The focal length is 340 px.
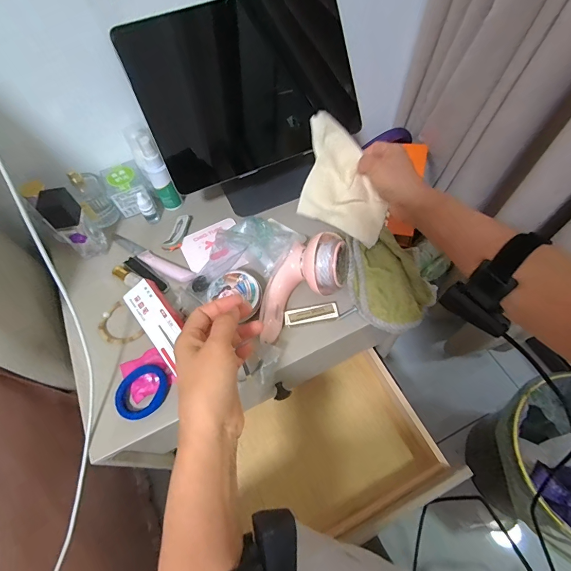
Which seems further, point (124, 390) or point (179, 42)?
point (179, 42)

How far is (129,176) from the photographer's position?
50.8 centimetres

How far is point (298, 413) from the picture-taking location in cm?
64.9

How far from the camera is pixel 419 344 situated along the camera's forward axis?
853 mm

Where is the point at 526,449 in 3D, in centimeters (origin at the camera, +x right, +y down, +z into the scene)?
(50.0, 34.1, 71.3)

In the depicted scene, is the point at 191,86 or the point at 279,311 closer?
the point at 279,311

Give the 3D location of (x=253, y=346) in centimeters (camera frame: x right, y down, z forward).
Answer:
(-3.8, 7.2, 40.8)

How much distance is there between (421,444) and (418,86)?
638 millimetres

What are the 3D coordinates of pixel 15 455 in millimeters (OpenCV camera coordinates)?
(-320, 202, 408)

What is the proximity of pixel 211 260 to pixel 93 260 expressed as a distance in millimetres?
173

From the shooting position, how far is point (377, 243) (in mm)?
451

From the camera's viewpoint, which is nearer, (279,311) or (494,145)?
(279,311)

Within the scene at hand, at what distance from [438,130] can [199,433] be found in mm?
646

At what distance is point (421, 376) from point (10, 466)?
0.81 metres

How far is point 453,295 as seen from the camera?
14.85 inches

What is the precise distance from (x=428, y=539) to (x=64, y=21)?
3.375ft

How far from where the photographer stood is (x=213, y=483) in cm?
23.1

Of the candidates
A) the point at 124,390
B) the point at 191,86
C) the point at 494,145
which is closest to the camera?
the point at 124,390

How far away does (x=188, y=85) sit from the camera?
2504 millimetres

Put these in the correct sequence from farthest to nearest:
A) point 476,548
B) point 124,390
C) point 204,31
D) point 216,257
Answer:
point 204,31, point 476,548, point 216,257, point 124,390

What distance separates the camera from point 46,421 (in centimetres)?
48.1

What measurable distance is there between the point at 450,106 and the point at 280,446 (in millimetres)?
661

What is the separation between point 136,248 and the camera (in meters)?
0.51
